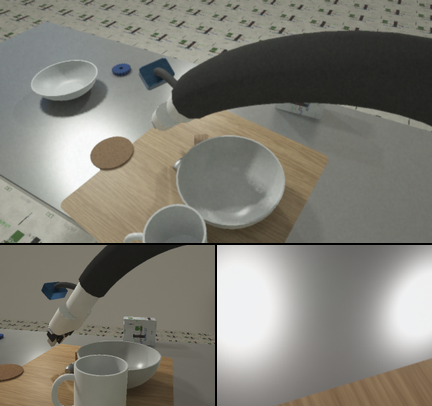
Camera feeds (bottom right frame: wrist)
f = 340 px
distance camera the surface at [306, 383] 21.0cm or so.
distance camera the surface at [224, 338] 21.9cm or so.
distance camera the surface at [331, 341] 23.1cm or so.
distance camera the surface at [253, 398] 19.8cm or so.
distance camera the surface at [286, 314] 23.9cm or so.
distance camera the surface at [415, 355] 23.6cm or so.
